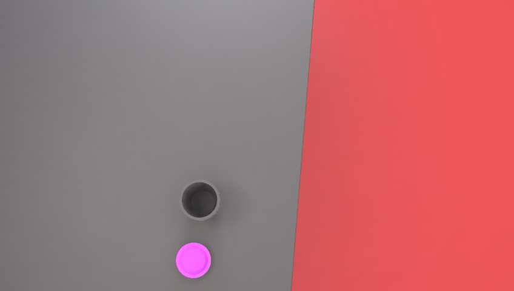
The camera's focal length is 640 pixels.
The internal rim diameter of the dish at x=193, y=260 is 45 mm.
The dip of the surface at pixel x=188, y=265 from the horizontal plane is 1°.
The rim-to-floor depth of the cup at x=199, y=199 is 68 mm.
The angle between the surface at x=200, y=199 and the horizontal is 0°.
